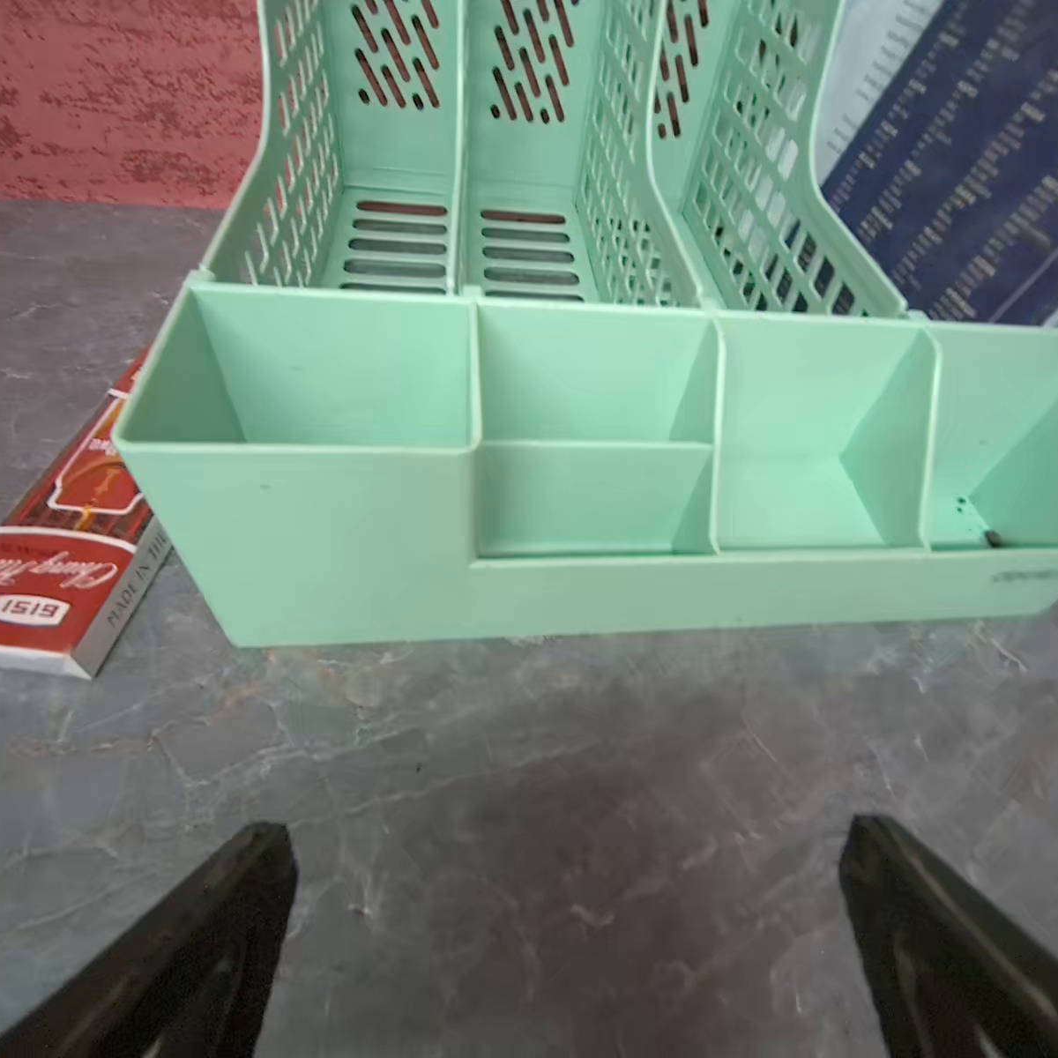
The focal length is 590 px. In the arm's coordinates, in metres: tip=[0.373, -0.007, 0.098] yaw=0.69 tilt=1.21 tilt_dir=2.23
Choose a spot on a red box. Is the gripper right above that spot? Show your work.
Red box: pixel (38, 604)
Spot straight below the gripper: (532, 955)
Gap right in the picture ≈ -0.159 m
Gap up in the picture ≈ 0.077 m
Picture right, in the arm's axes = (cos(yaw), sin(yaw)) = (cos(0.69), sin(0.69)) = (0.771, 0.637)
Picture up, in the arm's axes = (-sin(yaw), cos(yaw)) = (-0.637, 0.771)
Move = gap right × picture right + gap up × picture up = -0.159 × (0.771, 0.637) + 0.077 × (-0.637, 0.771) = (-0.172, -0.042) m
New position = tip + move = (0.373, -0.007) + (-0.172, -0.042) = (0.201, -0.049) m
Length of the move = √((-0.172)² + (-0.042)²) = 0.177 m
Lined up (within 0.02 m)? 0.177 ≥ 0.02, so no
